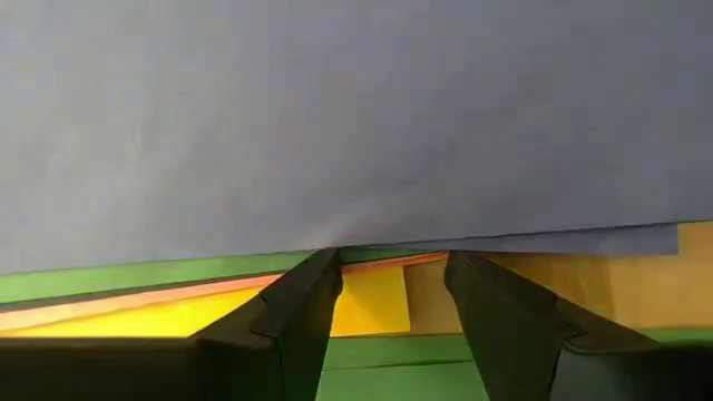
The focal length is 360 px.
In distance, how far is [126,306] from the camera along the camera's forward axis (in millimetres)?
121

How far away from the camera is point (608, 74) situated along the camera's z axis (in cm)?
10.2

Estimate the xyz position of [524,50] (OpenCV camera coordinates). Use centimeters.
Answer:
(4.9, -4.5, 10.5)

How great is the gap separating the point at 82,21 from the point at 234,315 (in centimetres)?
12.5

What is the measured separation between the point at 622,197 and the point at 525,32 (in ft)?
0.181

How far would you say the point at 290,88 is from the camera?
11.5 cm

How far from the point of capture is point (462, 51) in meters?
0.108

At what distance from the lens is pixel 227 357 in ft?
0.131

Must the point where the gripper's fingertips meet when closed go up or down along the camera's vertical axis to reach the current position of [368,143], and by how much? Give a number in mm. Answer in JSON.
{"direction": "up", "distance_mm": 38}

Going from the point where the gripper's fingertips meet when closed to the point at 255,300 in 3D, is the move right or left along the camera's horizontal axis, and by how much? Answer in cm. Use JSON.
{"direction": "left", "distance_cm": 3.1}

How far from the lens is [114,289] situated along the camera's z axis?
0.398ft

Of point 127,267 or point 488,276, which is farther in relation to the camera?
point 127,267

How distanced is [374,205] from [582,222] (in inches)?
2.37

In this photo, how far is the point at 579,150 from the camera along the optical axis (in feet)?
0.340

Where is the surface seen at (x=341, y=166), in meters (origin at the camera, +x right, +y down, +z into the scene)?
(-0.006, -0.012, 0.114)

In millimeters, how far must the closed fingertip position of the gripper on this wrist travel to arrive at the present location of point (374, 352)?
27

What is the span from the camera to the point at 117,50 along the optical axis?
12.2 centimetres

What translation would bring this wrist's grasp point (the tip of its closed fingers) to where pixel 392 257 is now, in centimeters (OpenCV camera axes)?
(0.0, -0.2, 0.0)

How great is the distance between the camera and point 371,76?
11.1 cm

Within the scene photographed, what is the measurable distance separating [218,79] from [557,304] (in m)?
0.114

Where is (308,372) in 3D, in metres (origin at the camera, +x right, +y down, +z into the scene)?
(-0.011, 0.035, 0.075)

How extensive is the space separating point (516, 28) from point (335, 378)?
11.9 cm

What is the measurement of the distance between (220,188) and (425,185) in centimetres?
6.7
